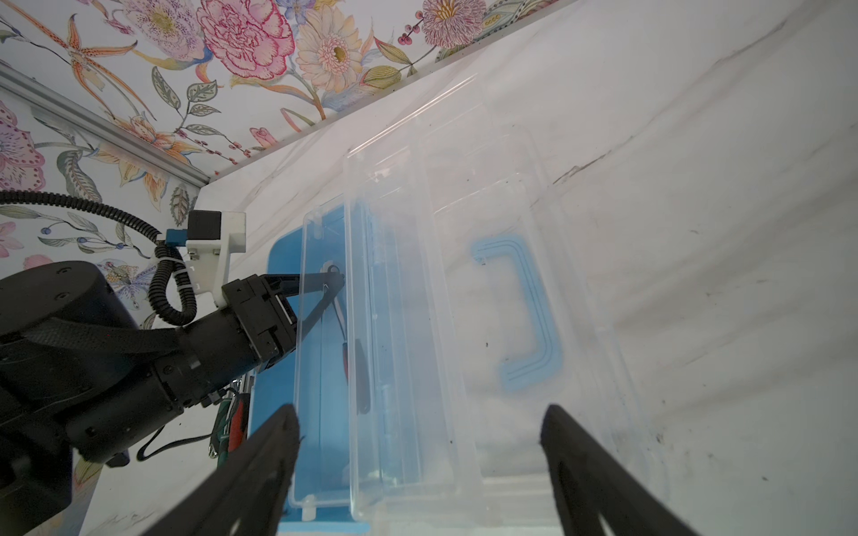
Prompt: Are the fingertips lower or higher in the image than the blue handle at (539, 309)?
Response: Lower

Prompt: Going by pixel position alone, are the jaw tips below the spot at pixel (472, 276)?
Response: Yes

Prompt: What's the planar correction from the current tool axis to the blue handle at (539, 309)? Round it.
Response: Right: 11 centimetres and down: 7 centimetres

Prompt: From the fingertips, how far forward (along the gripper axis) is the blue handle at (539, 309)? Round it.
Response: 15 centimetres

